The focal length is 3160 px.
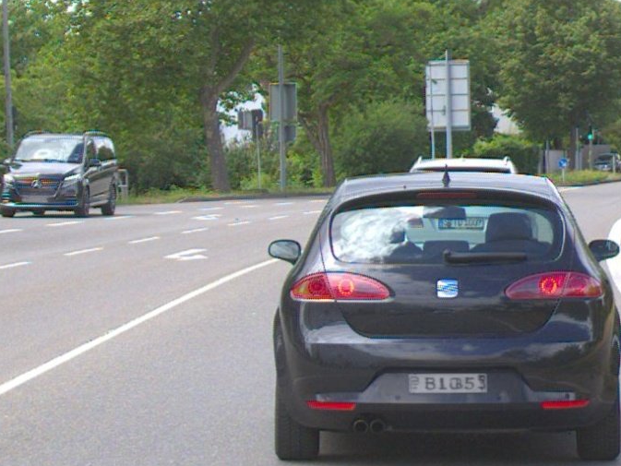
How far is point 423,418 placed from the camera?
1463 cm

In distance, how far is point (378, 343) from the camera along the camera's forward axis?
14.8 meters

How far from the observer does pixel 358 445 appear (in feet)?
48.9

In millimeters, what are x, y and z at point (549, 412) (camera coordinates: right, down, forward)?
(1108, 830, 14639)

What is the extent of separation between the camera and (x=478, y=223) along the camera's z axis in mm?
17213

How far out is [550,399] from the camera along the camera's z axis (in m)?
14.7

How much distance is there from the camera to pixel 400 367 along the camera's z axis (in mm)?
14604

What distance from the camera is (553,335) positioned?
14650 millimetres

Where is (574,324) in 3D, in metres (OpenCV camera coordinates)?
(1.22, 0.42, 14.63)

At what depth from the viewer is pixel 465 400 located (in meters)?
14.6

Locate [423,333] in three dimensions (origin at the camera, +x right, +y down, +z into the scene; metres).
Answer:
(0.53, 0.47, 14.71)

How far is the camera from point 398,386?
1465 cm
